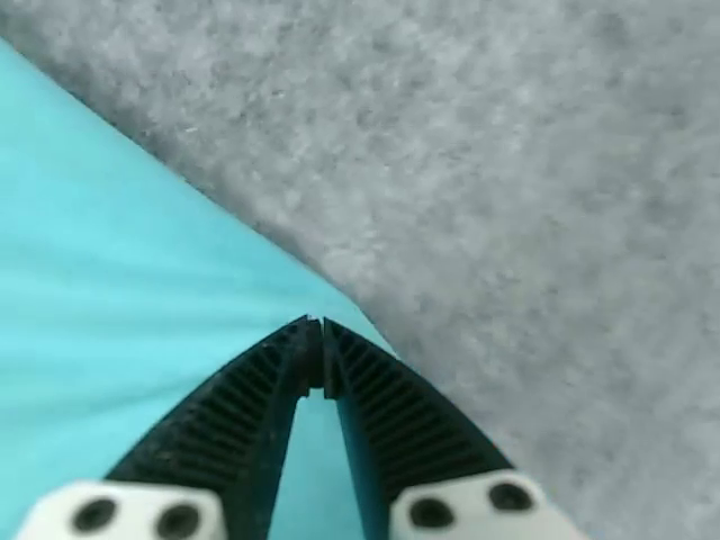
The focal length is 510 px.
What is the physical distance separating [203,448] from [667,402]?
0.168 meters

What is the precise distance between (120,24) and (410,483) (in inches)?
4.49

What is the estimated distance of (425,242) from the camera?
147 millimetres

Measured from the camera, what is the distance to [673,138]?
0.490ft

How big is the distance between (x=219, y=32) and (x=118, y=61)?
0.080 feet

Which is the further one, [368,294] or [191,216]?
[368,294]

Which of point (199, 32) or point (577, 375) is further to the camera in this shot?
point (577, 375)

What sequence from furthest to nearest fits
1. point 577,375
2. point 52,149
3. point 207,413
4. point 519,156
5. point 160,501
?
point 577,375 > point 519,156 > point 52,149 > point 207,413 > point 160,501

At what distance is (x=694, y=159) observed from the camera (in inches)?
6.00

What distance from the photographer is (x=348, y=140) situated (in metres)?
0.135

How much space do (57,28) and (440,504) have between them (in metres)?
0.125

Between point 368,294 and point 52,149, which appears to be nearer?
point 52,149

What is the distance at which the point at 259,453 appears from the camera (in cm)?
8.8

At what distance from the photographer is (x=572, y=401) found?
17.4 cm

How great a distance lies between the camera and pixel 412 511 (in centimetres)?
7.4

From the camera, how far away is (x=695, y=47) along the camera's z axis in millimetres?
142

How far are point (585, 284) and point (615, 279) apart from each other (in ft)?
0.034

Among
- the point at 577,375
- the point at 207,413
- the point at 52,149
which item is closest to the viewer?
the point at 207,413

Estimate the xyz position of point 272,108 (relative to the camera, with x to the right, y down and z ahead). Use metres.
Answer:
(-0.020, -0.039, 0.129)

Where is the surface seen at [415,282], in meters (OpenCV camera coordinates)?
(0.018, 0.006, 0.150)

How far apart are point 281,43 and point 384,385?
84 mm

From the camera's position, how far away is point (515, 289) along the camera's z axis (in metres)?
0.156

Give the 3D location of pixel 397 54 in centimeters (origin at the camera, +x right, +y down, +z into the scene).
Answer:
(1.1, -5.3, 13.0)
